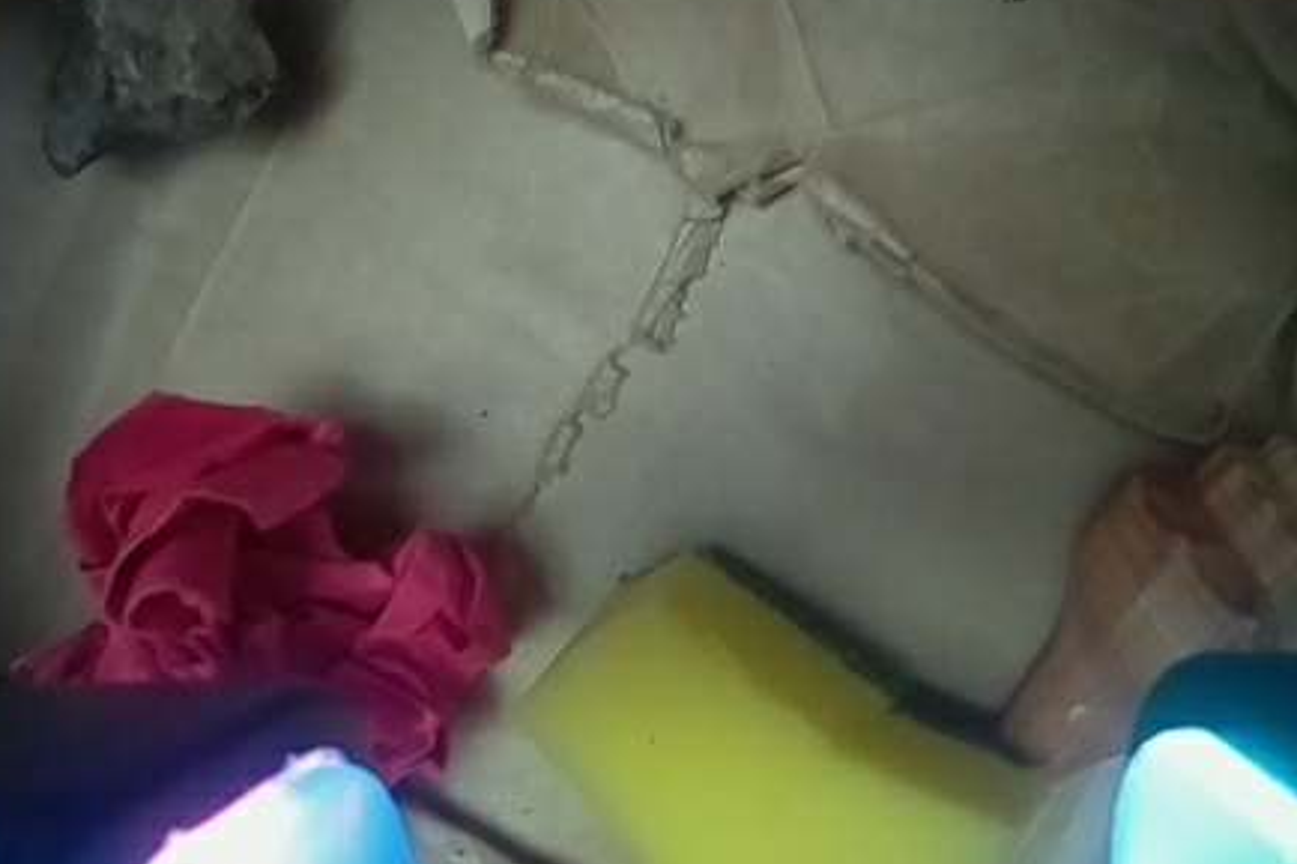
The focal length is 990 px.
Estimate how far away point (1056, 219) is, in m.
0.15
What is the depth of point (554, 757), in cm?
12.5
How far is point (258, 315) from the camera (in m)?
0.15
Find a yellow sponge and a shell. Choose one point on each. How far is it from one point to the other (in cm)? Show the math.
Yellow sponge: pixel (775, 790), depth ≈ 12.0 cm
Shell: pixel (1164, 581), depth ≈ 12.9 cm
Difference in the image plane ≈ 5.7 cm
Depth difference = 12.9 − 12.0 = 0.9 cm
Straight-line distance = √(difference in the image plane² + depth difference²) = √(5.7² + 0.9²) = 5.8 cm
